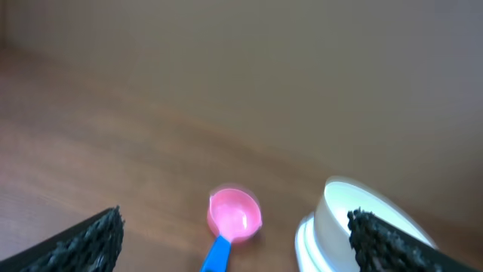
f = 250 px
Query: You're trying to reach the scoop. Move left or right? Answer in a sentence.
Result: With respect to the fingers, the scoop is located on the left.
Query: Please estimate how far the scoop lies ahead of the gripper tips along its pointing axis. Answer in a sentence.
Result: Ignoring sideways offset, the scoop is ahead of the fingertips along the approach axis by 0.21 m.
